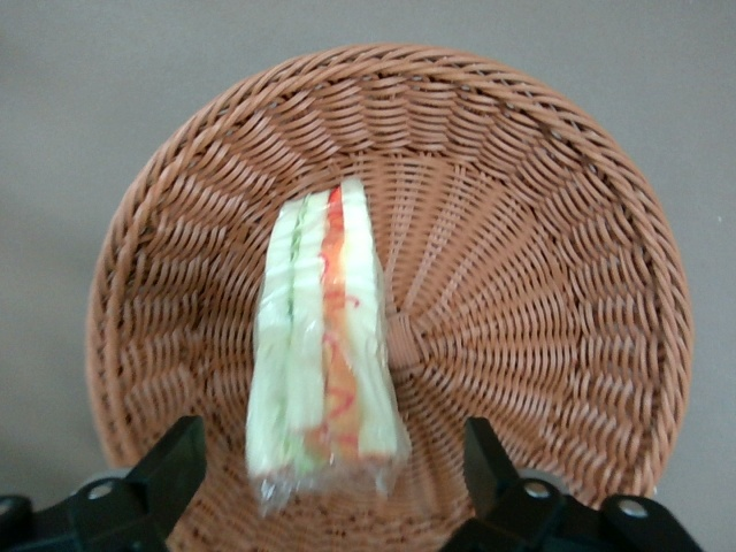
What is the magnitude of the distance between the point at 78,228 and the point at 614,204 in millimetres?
295

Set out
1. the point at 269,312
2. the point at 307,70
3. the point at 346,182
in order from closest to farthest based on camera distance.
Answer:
the point at 269,312, the point at 307,70, the point at 346,182

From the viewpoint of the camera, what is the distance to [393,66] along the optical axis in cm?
20.3

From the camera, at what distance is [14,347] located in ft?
0.870

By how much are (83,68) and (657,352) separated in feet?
1.138

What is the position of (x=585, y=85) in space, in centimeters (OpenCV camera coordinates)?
(12.6, -11.6, 26.1)

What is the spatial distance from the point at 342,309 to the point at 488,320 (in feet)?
0.378

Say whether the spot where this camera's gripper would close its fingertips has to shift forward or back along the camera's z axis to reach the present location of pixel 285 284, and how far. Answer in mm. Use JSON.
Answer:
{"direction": "forward", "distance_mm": 19}

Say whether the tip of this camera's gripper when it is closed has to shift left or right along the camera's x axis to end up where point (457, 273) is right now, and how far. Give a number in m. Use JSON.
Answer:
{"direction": "right", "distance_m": 0.061}

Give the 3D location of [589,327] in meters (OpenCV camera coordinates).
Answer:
(0.124, 0.026, 0.253)

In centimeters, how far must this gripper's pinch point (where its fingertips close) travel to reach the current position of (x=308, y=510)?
12.9

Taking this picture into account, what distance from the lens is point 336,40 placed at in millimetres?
256

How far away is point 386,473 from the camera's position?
0.147 metres

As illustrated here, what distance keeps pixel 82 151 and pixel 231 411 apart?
0.174 m

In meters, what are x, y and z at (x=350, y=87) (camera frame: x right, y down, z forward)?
(-0.010, -0.092, 0.211)

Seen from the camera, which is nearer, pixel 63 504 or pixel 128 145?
pixel 63 504

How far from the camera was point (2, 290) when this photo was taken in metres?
0.263

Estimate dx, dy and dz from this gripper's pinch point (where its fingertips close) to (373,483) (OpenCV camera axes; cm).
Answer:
(1.3, 1.5, -1.5)

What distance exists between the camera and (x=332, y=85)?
0.209 m

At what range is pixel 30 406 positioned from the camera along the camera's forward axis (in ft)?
0.879

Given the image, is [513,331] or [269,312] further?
[513,331]

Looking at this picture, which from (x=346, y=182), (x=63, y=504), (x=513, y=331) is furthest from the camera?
(x=513, y=331)

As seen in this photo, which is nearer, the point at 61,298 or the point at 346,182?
the point at 346,182

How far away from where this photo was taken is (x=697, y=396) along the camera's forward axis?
27.6 cm

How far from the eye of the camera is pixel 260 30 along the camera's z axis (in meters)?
0.255

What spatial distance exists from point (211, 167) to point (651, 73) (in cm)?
25.6

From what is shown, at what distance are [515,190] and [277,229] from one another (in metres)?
0.133
